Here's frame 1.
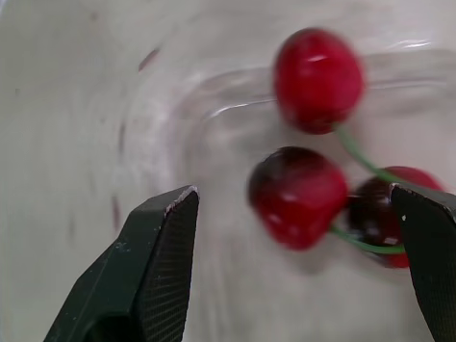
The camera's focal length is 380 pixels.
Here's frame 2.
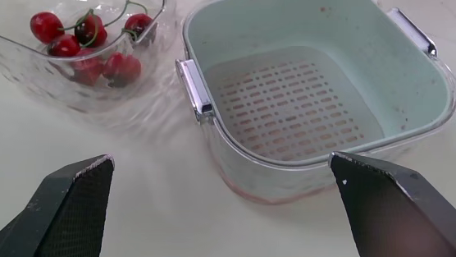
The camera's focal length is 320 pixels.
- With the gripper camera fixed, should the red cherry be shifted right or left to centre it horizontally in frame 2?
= right
